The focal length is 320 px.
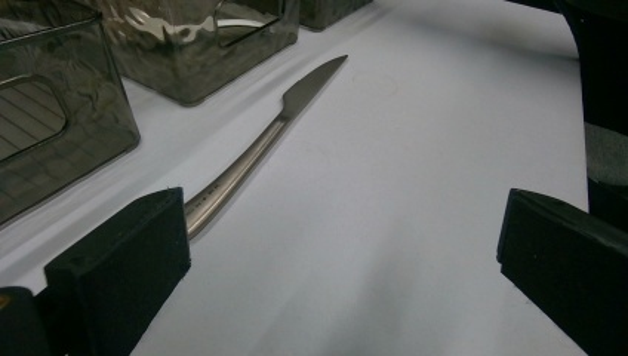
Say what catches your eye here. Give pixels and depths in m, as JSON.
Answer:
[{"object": "table knife", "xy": [259, 149], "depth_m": 0.207}]

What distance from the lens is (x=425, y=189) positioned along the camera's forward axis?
0.662 ft

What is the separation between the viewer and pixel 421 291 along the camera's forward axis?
155 mm

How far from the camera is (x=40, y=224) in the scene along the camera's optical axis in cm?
15.8

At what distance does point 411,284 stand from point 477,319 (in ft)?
0.108

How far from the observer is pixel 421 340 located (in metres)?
0.140

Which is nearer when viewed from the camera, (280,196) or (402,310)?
(402,310)

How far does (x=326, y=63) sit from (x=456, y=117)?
123 millimetres

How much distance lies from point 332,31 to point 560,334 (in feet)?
1.035

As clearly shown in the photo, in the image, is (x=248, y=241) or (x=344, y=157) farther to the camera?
(x=344, y=157)

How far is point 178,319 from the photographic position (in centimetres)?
13.5

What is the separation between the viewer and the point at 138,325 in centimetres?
6.9

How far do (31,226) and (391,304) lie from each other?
0.179 meters

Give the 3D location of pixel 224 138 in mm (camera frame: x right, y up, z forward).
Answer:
(-60, 26, 214)

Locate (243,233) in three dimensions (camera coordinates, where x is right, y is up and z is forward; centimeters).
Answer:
(-3.7, -2.9, 16.7)

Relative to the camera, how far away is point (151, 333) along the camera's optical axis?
0.131 m

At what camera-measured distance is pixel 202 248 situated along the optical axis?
0.520 ft

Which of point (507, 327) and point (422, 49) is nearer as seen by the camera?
point (507, 327)
